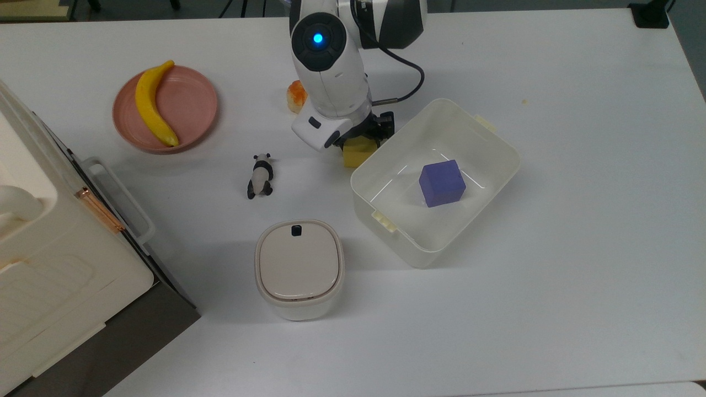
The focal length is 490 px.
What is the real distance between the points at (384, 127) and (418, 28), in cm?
21.0
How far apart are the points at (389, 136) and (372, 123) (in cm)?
6.4
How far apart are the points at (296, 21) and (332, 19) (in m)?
0.084
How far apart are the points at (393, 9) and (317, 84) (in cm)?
14.0
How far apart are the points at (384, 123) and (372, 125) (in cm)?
2.4
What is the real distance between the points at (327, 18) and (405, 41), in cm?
12.4
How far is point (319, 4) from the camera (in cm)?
62.6
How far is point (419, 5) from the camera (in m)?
0.641
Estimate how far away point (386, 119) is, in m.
0.828
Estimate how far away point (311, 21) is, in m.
0.599
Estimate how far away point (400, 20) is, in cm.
63.6
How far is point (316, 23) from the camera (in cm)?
59.7
